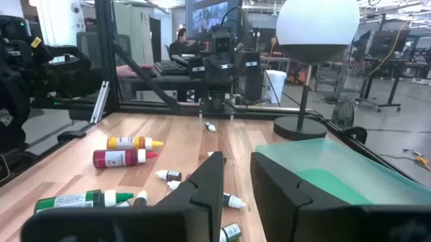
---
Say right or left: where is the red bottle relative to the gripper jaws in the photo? Left.
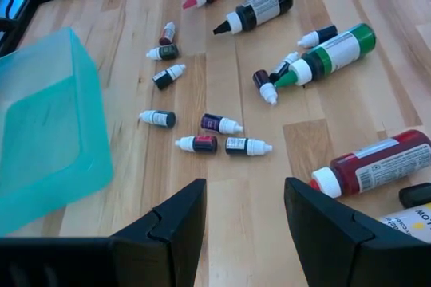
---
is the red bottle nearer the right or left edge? Right.
